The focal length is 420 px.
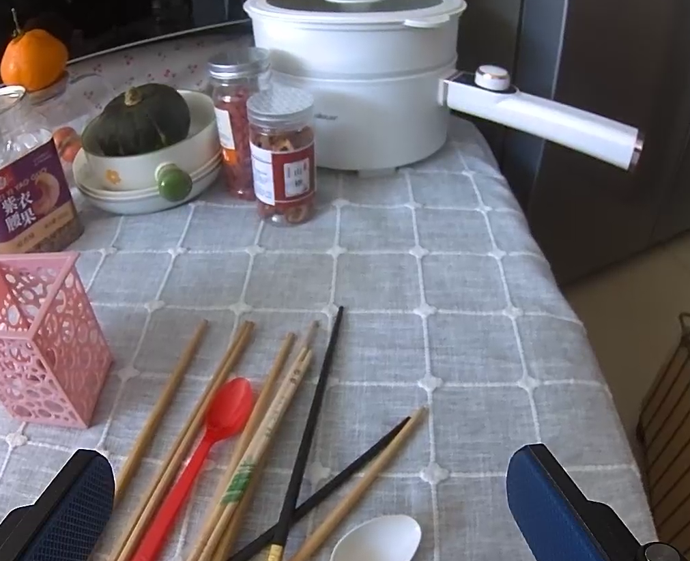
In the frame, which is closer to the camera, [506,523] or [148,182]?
[506,523]

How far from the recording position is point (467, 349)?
364 mm

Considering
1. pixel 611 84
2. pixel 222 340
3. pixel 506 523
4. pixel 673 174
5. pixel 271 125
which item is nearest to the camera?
pixel 506 523

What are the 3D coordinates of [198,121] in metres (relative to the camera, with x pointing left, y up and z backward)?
(0.152, 0.169, -0.496)

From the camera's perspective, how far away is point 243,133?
0.457 m

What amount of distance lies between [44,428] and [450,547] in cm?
28.5

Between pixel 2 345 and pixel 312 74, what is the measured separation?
360mm

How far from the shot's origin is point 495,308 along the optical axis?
39.5 centimetres

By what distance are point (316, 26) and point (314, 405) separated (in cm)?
33.0

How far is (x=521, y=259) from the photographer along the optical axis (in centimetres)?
43.6

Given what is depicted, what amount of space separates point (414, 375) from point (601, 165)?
52.6 centimetres

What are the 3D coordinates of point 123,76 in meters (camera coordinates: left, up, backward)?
(0.318, 0.303, -0.639)

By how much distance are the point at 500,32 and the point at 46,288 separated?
0.591 meters

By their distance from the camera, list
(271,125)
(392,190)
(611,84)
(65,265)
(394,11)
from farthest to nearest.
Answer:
(611,84) → (392,190) → (394,11) → (271,125) → (65,265)

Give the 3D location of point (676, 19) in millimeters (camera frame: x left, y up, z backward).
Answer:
(-508, 400, -563)

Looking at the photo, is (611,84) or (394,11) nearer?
(394,11)

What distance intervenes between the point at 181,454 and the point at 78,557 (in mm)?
226

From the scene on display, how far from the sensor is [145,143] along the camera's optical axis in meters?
0.454

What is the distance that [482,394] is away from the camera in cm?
33.2

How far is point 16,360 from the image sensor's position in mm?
255

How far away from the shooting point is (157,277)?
42.3 centimetres

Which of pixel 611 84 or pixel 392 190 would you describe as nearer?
pixel 392 190

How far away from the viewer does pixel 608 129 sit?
1.384 ft
